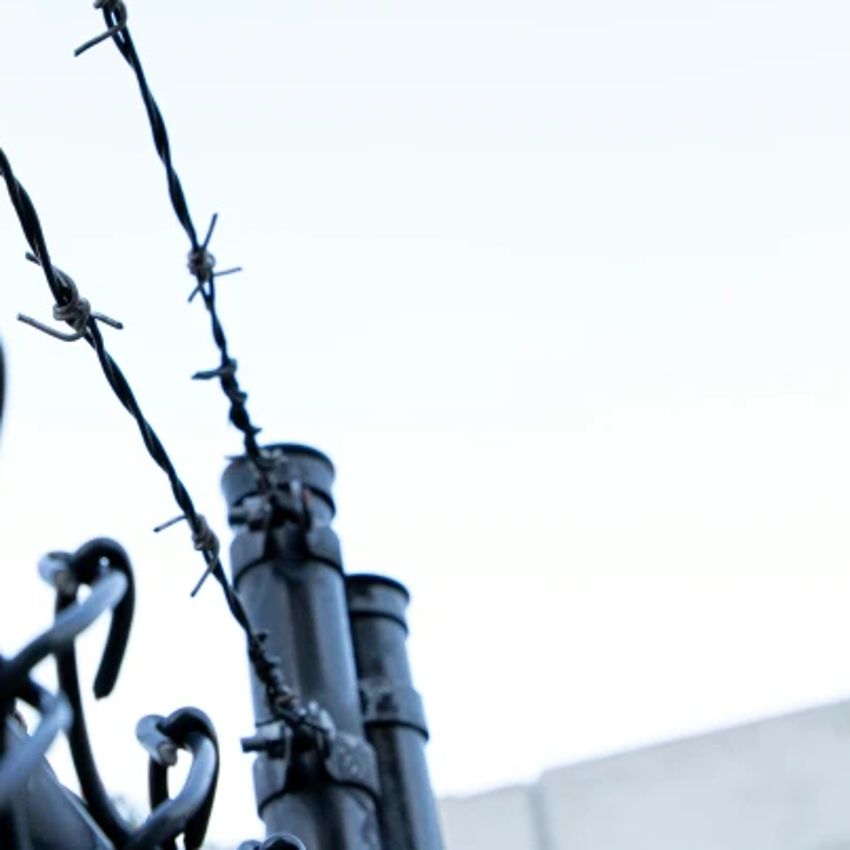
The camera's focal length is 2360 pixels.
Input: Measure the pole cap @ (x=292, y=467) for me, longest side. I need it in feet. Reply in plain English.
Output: Roughly 0.2 ft at its longest.
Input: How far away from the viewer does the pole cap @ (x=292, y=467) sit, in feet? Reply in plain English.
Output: About 4.5 ft.
